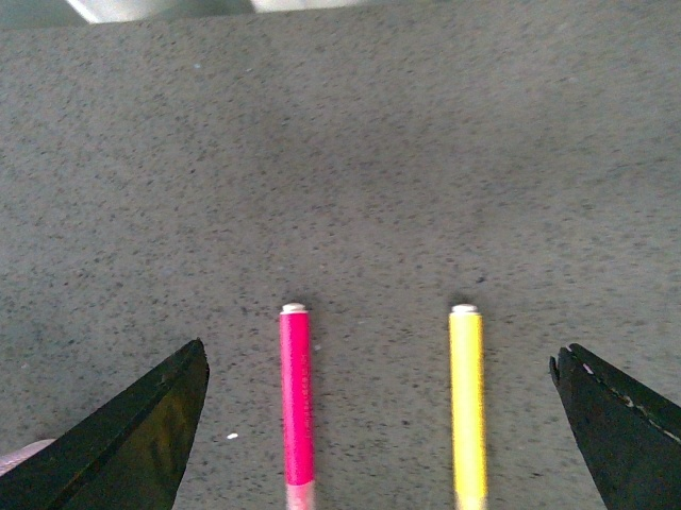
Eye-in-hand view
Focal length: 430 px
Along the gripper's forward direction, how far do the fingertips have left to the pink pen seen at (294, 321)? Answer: I'd say 119 millimeters.
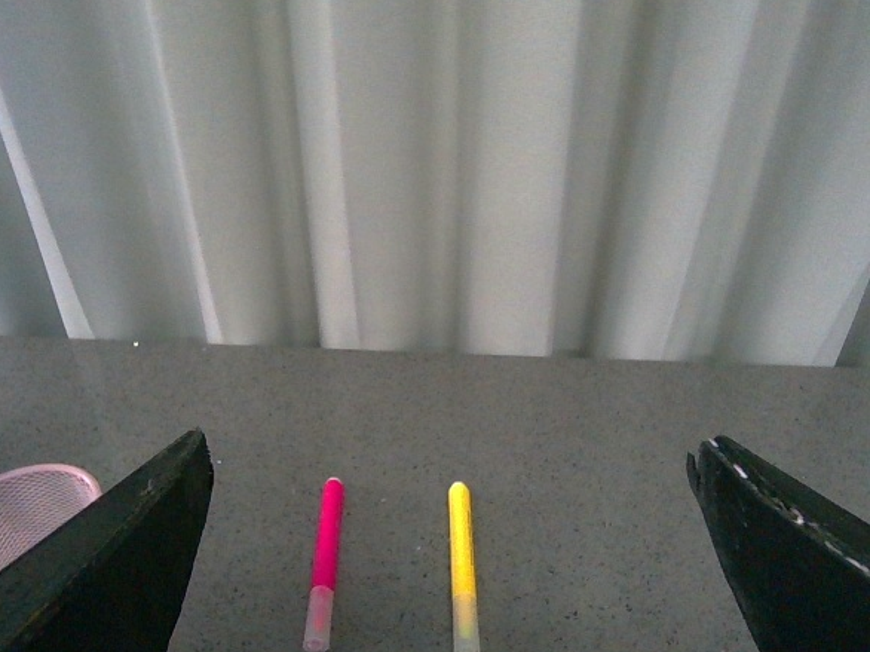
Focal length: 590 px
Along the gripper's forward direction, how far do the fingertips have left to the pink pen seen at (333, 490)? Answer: I'd say 255 millimeters.
